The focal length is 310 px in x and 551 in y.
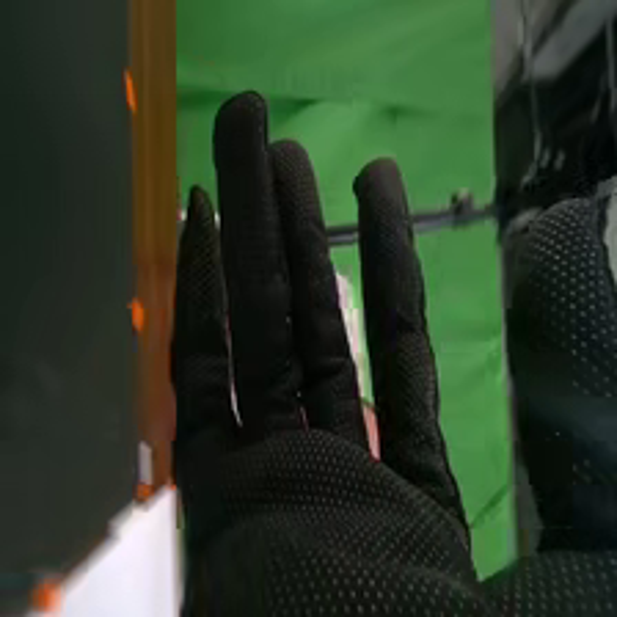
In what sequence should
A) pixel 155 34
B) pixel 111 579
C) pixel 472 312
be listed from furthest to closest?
pixel 472 312 → pixel 155 34 → pixel 111 579

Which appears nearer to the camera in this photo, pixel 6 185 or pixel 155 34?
pixel 6 185

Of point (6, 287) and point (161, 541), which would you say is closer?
point (6, 287)

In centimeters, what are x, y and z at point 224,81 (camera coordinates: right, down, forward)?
(-40.9, -59.5, 145.8)

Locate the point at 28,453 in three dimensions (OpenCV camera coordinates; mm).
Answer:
(-190, 56, 208)

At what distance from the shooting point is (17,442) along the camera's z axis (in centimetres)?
20.1

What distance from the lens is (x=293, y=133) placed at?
1.426m

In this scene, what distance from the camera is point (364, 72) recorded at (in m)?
1.402

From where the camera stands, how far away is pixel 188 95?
1.498 m

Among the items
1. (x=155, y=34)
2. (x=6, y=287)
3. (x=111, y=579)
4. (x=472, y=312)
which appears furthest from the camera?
(x=472, y=312)

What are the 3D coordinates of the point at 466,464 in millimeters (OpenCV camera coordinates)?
(662, 379, 1319)

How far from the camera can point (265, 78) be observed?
4.708ft

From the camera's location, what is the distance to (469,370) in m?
1.356

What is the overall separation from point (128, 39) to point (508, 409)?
150.3cm

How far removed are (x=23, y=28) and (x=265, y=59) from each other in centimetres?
131.8

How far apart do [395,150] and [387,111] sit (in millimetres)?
109

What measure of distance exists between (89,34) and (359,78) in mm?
1262

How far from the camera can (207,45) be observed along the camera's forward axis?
1457 mm

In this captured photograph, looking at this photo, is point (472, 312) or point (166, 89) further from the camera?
point (472, 312)

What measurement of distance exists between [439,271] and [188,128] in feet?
4.054

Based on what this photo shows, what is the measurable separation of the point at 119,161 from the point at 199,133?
1.265 meters

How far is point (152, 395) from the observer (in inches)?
14.48

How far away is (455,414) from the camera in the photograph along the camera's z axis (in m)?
1.340
